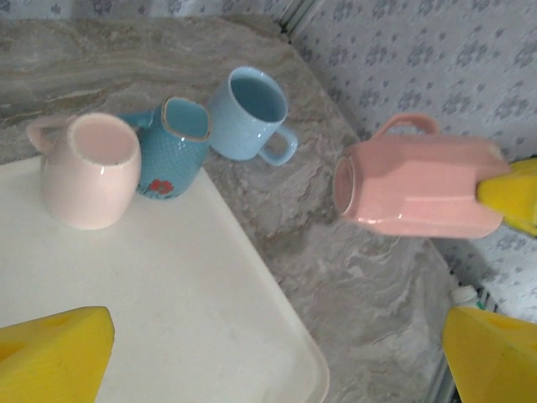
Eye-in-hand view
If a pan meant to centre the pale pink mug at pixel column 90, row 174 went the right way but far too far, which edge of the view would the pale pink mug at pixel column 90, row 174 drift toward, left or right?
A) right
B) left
A)
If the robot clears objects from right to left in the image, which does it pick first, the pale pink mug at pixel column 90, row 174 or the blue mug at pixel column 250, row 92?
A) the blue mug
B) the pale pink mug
A)
